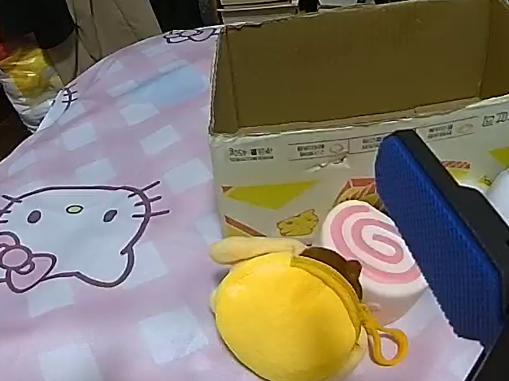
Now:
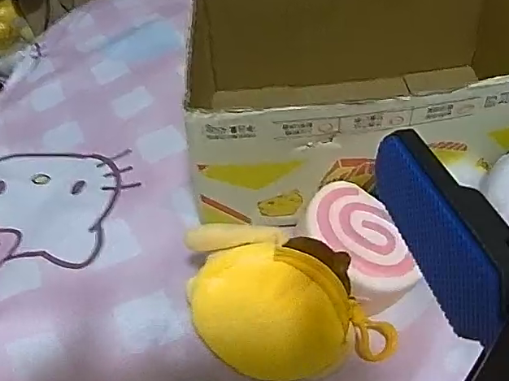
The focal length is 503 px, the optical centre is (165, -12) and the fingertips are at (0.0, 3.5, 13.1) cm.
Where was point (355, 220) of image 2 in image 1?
[366, 234]
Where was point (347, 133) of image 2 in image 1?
[356, 153]
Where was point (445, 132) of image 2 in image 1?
[448, 151]
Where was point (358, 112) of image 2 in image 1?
[365, 133]
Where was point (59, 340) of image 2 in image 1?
[90, 351]
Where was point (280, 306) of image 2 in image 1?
[296, 310]
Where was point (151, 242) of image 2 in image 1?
[178, 262]
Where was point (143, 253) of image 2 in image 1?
[170, 272]
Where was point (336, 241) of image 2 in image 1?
[348, 251]
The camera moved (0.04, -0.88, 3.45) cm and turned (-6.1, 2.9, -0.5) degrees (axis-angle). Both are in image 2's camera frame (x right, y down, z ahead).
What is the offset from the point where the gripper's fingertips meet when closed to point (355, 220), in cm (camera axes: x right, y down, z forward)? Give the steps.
In image 1: (366, 234)
Lens distortion: too large to triangulate
Estimated depth ≈ 23.7 cm
Right of the camera ≈ 10.3 cm
Down from the camera ≈ 12.5 cm
Offset = (right, down, depth) - fingertips = (10.3, 12.5, 23.7) - (0.0, 3.5, 13.1) = (10.3, 9.0, 10.6) cm
Would the fingertips close on that exact spot? no
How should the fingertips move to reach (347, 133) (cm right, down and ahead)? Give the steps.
In image 1: (356, 153)
Lens distortion: too large to triangulate
Estimated depth ≈ 24.7 cm
Right of the camera ≈ 9.7 cm
Down from the camera ≈ 7.7 cm
Offset = (right, down, depth) - fingertips = (9.7, 7.7, 24.7) - (0.0, 3.5, 13.1) = (9.7, 4.2, 11.6) cm
Would the fingertips close on that exact spot? no
